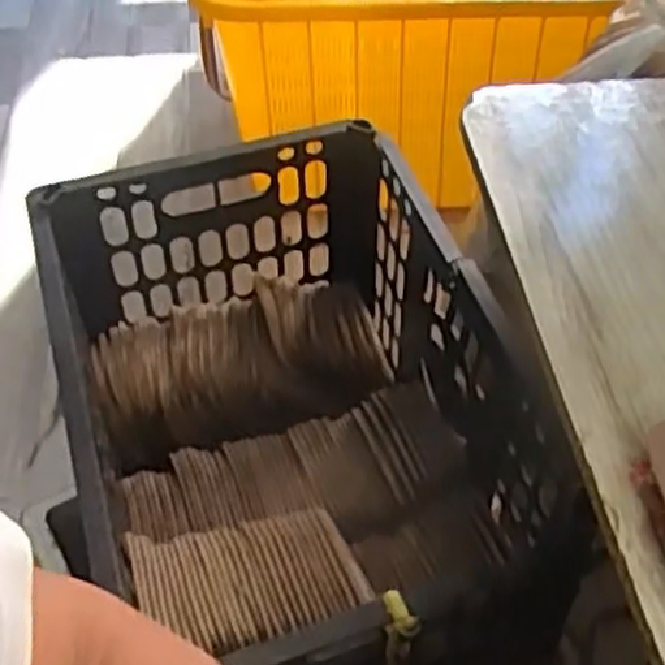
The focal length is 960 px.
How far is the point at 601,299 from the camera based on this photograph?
61.6 centimetres

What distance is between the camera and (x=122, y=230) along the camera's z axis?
918mm

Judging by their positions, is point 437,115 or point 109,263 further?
point 437,115

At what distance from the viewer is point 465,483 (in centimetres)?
85.3

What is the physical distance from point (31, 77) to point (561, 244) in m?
1.673

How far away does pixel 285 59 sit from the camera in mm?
1354

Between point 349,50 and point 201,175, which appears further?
point 349,50

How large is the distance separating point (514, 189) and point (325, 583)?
0.315 metres

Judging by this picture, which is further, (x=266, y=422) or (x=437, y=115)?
(x=437, y=115)

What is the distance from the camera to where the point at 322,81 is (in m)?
1.376

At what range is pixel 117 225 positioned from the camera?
91.2 cm

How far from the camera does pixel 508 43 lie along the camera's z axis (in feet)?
4.360

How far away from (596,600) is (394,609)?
557 mm

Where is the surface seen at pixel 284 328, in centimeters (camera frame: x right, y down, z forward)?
(-4.9, -0.5, 99.7)

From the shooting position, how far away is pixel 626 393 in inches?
22.02

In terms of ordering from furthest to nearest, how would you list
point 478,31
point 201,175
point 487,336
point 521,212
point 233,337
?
1. point 478,31
2. point 233,337
3. point 201,175
4. point 487,336
5. point 521,212

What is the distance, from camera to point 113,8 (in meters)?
2.286

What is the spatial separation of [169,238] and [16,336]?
58.9 cm

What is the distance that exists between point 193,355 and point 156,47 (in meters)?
1.342

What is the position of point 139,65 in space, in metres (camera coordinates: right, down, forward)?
(-0.415, -0.575, 2.060)

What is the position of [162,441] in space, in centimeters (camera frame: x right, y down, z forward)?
(-15.7, 10.0, 90.5)

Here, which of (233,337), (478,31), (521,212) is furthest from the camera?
(478,31)

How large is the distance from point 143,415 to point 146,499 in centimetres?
9.2
